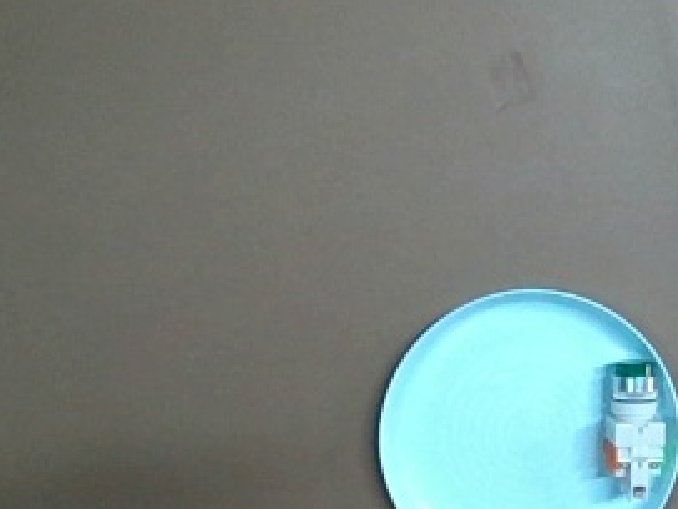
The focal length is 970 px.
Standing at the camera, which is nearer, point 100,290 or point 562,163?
point 562,163

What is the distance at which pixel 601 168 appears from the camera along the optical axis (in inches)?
22.57

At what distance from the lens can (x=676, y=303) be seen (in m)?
0.57

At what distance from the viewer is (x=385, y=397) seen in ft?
1.95

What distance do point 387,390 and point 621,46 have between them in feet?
0.82

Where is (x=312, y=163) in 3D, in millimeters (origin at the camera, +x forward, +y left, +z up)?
(595, 13, 52)

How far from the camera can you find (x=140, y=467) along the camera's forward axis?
614mm

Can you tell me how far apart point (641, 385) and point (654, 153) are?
0.14m

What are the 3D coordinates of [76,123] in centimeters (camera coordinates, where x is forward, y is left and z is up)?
(61.1, 15.0, 7.4)

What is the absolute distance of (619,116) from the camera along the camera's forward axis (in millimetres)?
571

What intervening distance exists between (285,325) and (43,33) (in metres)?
0.22

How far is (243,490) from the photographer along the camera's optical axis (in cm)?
60.7

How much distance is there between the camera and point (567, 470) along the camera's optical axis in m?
0.58

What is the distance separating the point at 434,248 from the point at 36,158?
0.787 ft

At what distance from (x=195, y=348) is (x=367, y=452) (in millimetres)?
122

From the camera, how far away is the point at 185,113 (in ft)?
1.98

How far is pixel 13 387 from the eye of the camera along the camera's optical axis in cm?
62.2

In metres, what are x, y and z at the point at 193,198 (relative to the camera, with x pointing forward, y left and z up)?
(0.604, 0.084, 0.031)

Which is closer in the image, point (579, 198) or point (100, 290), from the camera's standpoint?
point (579, 198)

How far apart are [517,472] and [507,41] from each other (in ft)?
0.85
